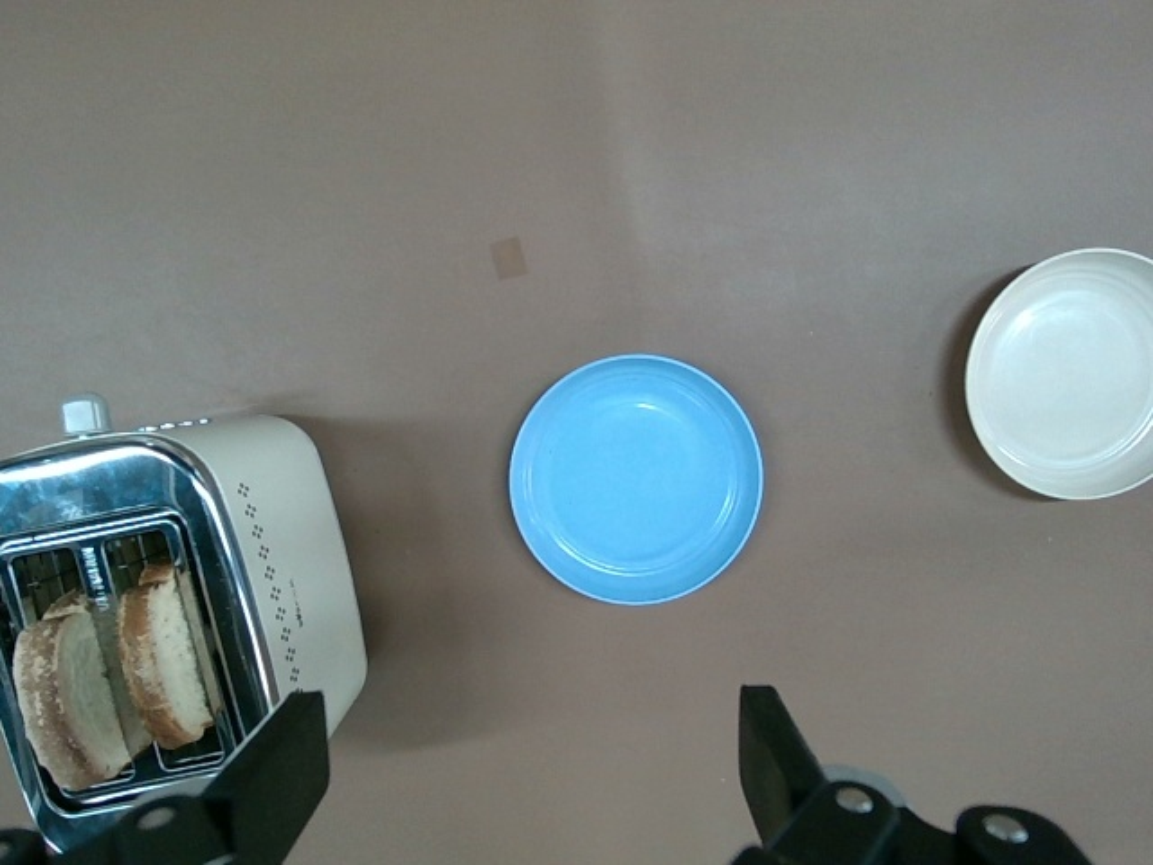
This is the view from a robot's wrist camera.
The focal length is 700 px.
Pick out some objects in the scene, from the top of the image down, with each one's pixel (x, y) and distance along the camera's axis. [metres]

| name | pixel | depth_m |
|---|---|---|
| white plate | [1060, 377] | 0.551 |
| blue plate | [636, 478] | 0.563 |
| silver and white toaster | [244, 505] | 0.415 |
| bread slice | [166, 687] | 0.366 |
| bread slice | [63, 694] | 0.356 |

